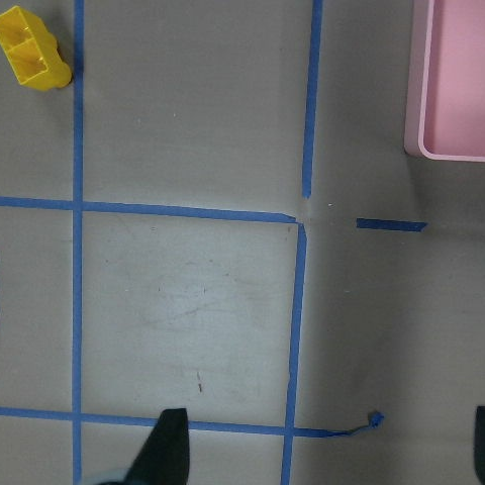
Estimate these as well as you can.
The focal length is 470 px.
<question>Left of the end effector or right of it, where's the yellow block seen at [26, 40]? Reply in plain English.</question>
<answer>Left, as far as I can tell.</answer>
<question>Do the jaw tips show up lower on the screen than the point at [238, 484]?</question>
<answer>No.</answer>
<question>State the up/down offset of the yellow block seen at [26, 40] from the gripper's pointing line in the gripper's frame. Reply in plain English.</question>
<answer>Jog 8.3in up.</answer>
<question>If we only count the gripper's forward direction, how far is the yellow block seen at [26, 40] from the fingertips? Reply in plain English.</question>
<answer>Looks like 11.3in.</answer>
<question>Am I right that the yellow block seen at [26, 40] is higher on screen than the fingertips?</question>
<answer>Yes.</answer>
